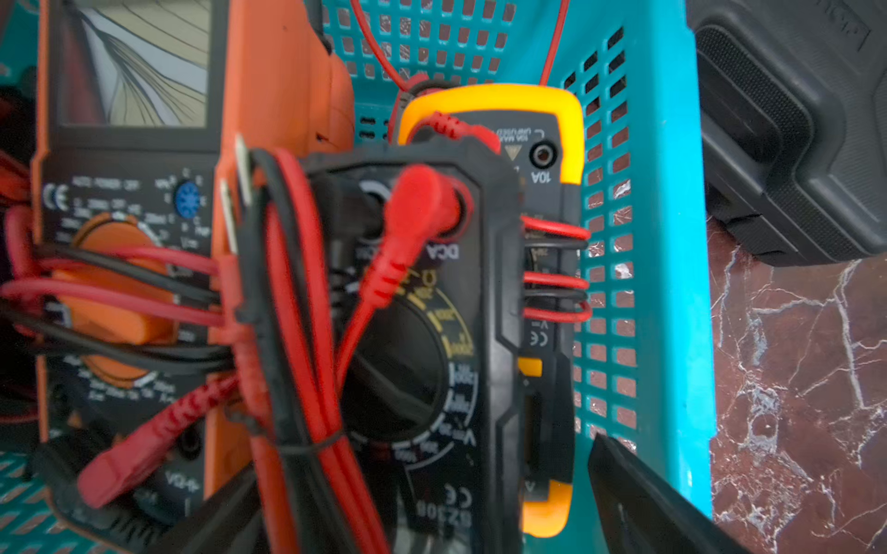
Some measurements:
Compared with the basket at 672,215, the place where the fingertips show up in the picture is lower.
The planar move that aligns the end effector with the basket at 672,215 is 8.1 centimeters right and 5.6 centimeters up.
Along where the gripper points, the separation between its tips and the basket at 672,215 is 4.4 centimeters.
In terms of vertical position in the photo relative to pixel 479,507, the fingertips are further up.
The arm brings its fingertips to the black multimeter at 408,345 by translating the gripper 0.8 centimeters left, 4.5 centimeters up and 0.8 centimeters back.
